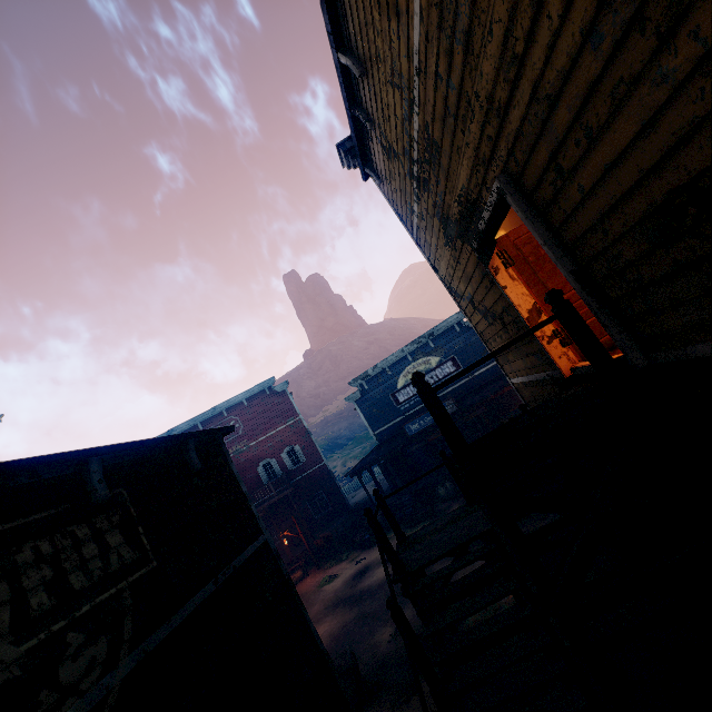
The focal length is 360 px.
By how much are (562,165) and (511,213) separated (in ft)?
20.0

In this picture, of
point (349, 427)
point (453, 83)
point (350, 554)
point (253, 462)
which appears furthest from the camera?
point (349, 427)

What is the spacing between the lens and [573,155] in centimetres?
275

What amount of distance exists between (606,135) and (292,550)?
92.4ft

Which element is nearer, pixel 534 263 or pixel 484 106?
pixel 484 106

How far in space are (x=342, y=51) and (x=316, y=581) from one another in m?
22.0

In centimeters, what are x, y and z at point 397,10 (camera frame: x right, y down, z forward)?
(45, -372, 383)

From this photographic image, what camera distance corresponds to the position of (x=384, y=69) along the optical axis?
4930 mm

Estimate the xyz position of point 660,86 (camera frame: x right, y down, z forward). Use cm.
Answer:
(166, -147, 194)

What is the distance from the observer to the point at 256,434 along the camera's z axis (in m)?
27.6

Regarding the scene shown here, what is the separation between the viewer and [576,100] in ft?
8.05

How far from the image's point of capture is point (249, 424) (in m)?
27.7

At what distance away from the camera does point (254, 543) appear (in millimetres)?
6066

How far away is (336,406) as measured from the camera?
74688 millimetres

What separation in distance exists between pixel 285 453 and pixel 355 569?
11.5 metres

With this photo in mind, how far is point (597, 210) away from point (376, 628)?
1351cm

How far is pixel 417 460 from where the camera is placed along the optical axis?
91.4 feet

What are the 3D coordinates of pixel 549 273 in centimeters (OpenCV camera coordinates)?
(280, -120, 516)

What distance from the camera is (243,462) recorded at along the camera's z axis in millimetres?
26891

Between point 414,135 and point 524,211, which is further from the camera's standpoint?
point 414,135

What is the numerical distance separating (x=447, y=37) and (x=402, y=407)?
21672mm

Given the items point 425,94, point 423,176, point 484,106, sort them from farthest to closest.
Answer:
point 423,176 → point 425,94 → point 484,106

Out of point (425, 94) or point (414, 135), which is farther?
point (414, 135)
